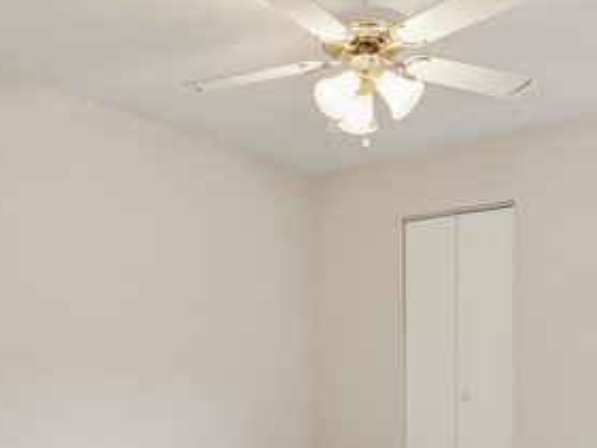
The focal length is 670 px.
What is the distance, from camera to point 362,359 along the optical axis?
14.1ft

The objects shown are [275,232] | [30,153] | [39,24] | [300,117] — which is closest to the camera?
[39,24]

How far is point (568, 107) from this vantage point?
3432mm

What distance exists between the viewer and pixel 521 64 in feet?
9.55

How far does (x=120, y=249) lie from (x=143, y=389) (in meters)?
0.72

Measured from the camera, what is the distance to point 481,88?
2222 mm

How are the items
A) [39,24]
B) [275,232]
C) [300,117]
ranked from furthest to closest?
1. [275,232]
2. [300,117]
3. [39,24]

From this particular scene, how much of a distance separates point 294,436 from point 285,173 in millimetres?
1732

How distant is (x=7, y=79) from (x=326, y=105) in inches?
61.0

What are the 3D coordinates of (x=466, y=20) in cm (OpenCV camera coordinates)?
(44, -53, 188)

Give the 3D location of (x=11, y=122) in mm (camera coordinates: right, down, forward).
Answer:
(-1239, -429, 2903)

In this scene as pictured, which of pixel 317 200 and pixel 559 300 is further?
pixel 317 200

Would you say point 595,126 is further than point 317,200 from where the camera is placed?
No

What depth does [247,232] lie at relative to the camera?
409 cm

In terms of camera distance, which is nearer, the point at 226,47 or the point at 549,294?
the point at 226,47

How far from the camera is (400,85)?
214 centimetres

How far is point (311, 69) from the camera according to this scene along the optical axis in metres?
2.21

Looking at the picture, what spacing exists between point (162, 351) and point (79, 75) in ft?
4.62

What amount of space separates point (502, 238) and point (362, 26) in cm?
212

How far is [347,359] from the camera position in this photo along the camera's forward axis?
4.37 m

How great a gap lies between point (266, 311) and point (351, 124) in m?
2.15

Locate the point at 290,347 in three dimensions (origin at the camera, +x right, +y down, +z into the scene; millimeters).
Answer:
(-60, 817, 4305)

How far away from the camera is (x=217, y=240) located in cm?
387
